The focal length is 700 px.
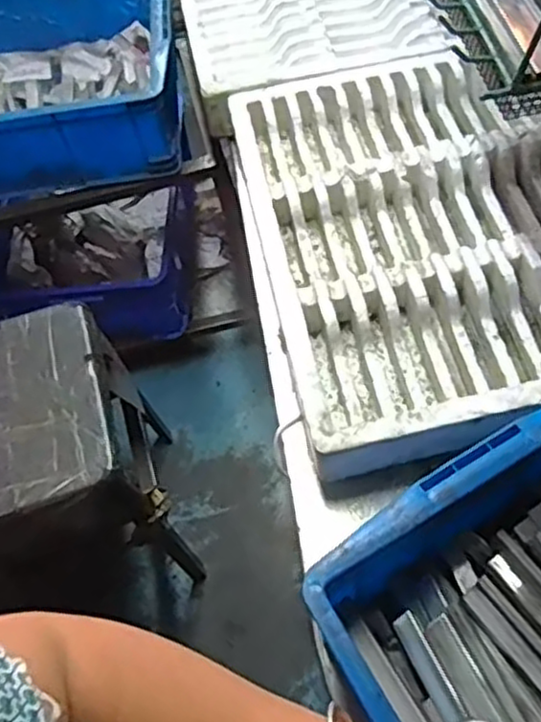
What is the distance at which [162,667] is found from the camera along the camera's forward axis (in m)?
0.389

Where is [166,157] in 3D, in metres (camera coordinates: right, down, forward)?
(-0.161, -0.315, 1.066)

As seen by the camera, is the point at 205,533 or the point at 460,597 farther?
the point at 205,533

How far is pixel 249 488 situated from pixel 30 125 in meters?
0.774

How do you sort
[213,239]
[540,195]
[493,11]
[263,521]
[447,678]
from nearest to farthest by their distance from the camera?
[447,678]
[493,11]
[540,195]
[263,521]
[213,239]

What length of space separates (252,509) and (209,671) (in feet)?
3.242

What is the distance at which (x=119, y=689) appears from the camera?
1.229 ft

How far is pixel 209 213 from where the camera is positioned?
1.663 m

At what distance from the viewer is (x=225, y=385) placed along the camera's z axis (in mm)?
1500

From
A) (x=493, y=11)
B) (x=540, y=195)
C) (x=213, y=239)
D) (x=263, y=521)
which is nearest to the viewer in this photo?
(x=493, y=11)

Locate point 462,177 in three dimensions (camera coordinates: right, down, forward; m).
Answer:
(0.239, -0.229, 0.847)

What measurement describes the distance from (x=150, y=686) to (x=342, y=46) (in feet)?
2.895

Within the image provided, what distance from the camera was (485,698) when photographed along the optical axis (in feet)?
1.790

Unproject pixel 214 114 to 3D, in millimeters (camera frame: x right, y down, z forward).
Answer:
(-82, -357, 990)

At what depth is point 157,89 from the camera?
0.953 meters

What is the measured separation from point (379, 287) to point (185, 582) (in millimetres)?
782

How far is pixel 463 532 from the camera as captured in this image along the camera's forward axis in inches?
26.22

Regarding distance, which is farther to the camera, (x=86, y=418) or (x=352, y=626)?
(x=86, y=418)

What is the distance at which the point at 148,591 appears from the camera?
1.320 meters

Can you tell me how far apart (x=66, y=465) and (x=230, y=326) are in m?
0.647

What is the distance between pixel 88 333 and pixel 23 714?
2.401 ft

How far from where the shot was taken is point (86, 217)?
1.408 metres
